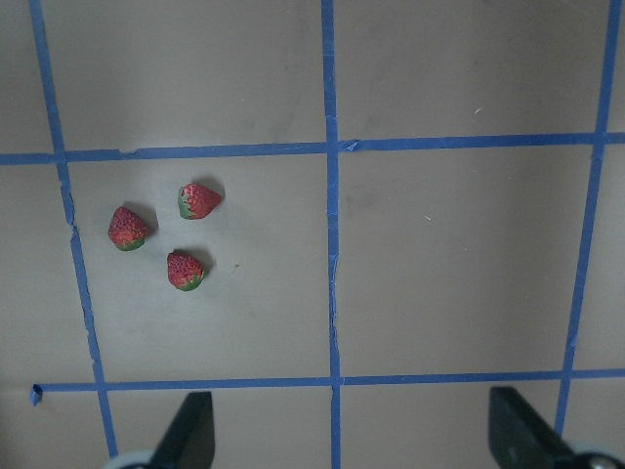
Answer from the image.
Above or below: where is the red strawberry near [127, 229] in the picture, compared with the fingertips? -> The red strawberry near [127, 229] appears above the fingertips in the picture.
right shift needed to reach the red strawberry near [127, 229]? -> no
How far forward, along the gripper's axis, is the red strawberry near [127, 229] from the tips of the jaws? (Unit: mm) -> The red strawberry near [127, 229]: 237 millimeters.
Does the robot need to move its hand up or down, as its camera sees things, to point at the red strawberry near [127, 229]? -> Shift up.
